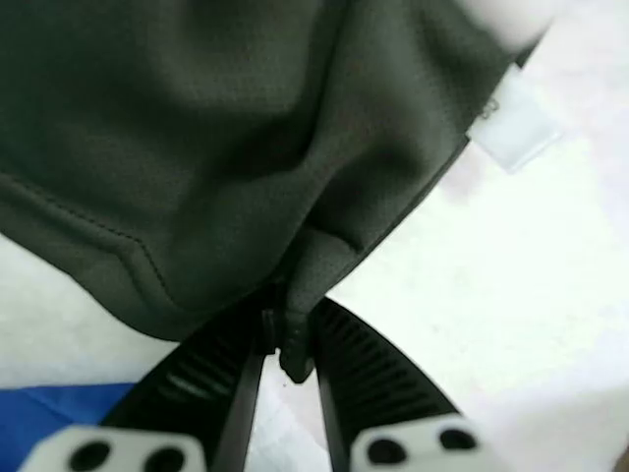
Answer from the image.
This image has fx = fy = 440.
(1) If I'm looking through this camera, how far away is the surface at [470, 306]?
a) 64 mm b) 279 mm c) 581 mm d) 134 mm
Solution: d
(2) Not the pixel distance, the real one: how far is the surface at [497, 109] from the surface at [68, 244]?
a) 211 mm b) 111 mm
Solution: b
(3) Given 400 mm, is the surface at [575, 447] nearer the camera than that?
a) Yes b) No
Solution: a
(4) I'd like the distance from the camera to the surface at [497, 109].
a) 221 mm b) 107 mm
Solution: b
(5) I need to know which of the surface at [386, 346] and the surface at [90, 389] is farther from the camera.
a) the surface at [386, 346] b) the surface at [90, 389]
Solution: b
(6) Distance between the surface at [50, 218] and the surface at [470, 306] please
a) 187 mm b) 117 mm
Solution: b
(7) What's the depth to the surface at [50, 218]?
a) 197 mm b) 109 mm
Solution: b
